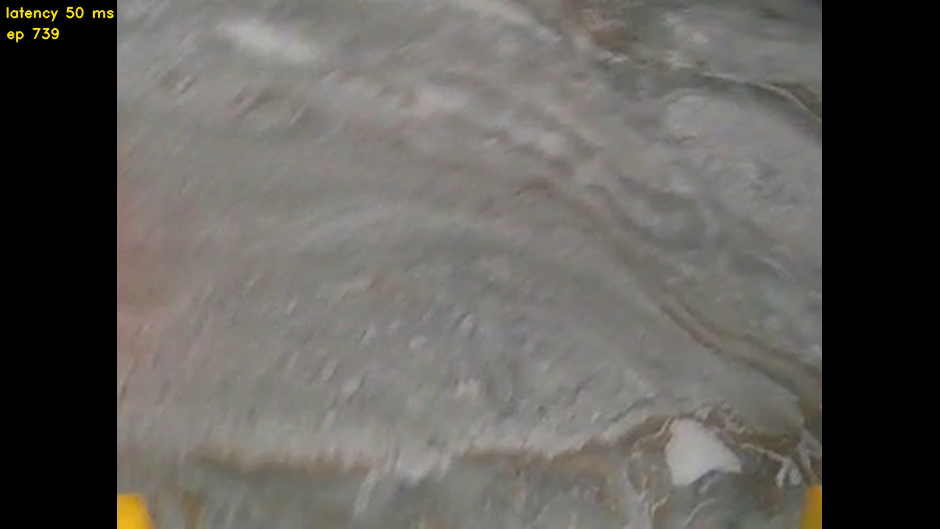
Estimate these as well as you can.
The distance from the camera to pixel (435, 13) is 12 inches.
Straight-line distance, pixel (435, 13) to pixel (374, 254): 4 inches.
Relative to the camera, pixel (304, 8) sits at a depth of 12 inches.
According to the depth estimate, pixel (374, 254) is 10 inches from the camera.
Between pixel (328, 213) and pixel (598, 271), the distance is 3 inches.
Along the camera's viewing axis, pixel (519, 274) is 11 inches out.
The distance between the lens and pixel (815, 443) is 10 inches.
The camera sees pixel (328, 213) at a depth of 10 inches.
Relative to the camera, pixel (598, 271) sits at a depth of 11 inches.
